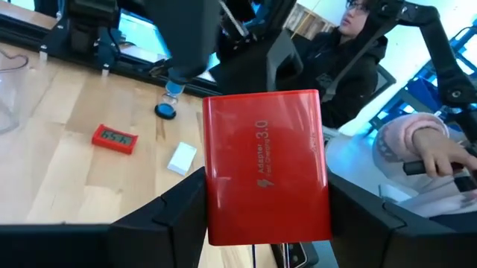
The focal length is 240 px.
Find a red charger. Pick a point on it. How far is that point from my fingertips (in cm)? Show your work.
Where the fingertips would meet: at (263, 178), depth: about 11.0 cm
Red charger: at (269, 203), depth: about 8.7 cm
Ahead = object depth - fingertip depth = 8.7 - 11.0 = -2.3 cm
Right of the fingertips: about 0.0 cm
Down from the fingertips: about 0.5 cm
Straight-line distance = sqrt(ahead^2 + right^2 + down^2) = sqrt((-2.3)^2 + 0.0^2 + 0.5^2) = 2.4 cm
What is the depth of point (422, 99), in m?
3.165
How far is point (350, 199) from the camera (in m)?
0.076
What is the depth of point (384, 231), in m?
0.061
